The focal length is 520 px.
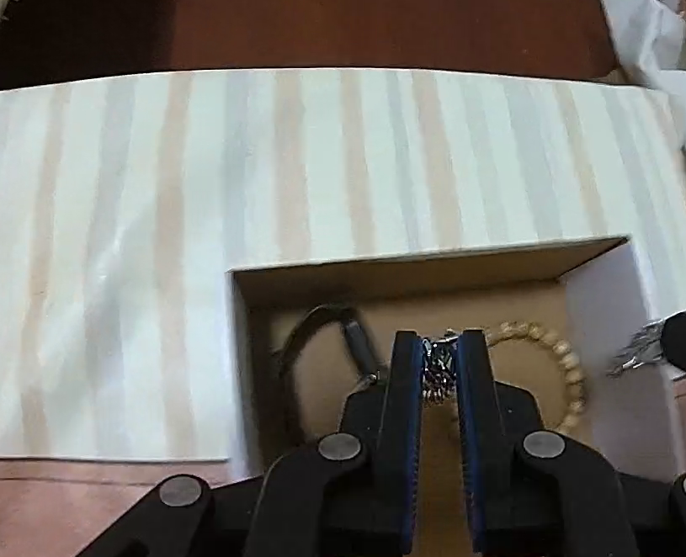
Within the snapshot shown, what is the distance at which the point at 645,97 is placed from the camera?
0.32 metres

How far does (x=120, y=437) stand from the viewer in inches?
9.21

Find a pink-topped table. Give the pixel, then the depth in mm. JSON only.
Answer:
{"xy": [53, 523], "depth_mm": 217}

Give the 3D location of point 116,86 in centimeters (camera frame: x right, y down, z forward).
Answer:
(-14.2, -10.9, 27.6)

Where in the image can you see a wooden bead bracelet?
[558,355]

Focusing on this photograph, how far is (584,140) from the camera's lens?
0.30 meters

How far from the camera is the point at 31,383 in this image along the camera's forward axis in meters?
0.23

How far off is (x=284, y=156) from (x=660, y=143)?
26.1 centimetres

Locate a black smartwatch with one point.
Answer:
[331, 338]

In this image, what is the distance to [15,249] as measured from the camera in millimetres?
248

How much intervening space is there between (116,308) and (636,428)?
262mm

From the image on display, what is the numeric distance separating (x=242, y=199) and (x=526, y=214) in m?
0.16

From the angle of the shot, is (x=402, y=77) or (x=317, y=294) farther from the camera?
(x=402, y=77)

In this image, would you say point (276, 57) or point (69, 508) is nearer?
point (69, 508)

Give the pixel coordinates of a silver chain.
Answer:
[440,368]

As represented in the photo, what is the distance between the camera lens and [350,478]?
77 mm

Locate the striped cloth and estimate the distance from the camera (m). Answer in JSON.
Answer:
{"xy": [95, 229], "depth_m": 0.255}

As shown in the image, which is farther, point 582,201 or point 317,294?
point 582,201

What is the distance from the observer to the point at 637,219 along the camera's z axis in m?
0.29

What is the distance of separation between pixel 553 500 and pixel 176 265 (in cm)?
22.5

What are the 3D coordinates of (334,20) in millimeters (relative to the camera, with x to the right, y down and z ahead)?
(-28, -454, 838)

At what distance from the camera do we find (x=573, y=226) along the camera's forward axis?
0.933 feet
